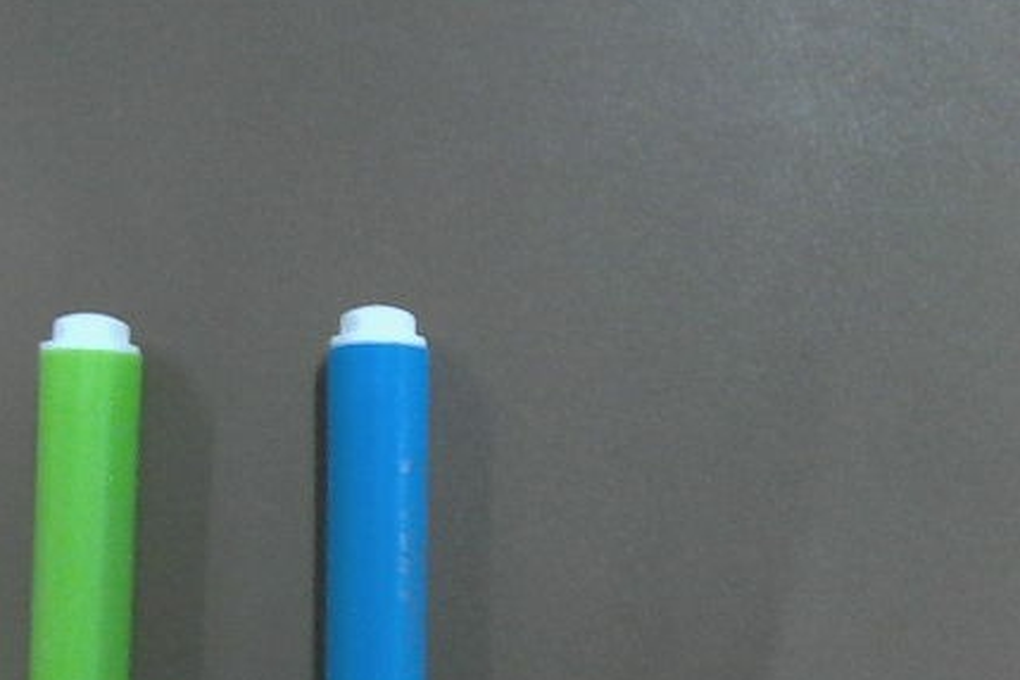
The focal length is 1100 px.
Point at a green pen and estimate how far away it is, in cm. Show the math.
Location: (89, 362)
Edge pixels: (32, 663), (127, 666)
Apparent size = sqrt((127 - 32)**2 + (666 - 663)**2) = 95 px
Physical size ~ 1.4 cm
Distance from the camera = focal length * physical size / apparent size = 1100 * 1.4 / 95 = 16.2 cm
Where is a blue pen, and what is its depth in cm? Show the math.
Location: (379, 360)
Edge pixels: (329, 660), (425, 661)
Apparent size = sqrt((425 - 329)**2 + (661 - 660)**2) = 96 px
Physical size ~ 1.4 cm
Distance from the camera = focal length * physical size / apparent size = 1100 * 1.4 / 96 = 16.0 cm
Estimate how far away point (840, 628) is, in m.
0.17
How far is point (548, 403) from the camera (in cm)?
17.0
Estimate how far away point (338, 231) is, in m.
0.17
